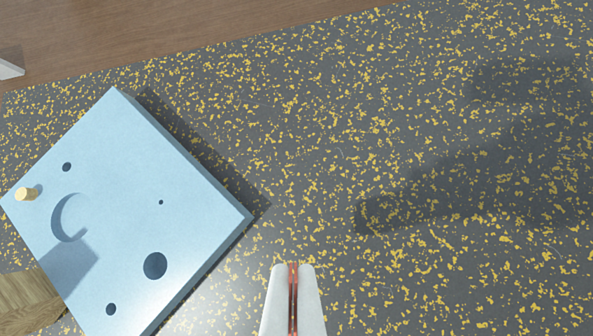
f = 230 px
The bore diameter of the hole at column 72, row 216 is 40 mm.
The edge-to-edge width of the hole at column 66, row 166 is 9 mm.
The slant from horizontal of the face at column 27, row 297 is 90°.
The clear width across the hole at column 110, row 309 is 9 mm.
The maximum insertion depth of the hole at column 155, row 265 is 14 mm.
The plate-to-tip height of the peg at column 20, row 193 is 8 mm.
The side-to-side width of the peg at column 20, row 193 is 11 mm.
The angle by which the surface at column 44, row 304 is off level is 90°.
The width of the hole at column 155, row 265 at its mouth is 20 mm.
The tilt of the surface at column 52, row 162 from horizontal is 0°.
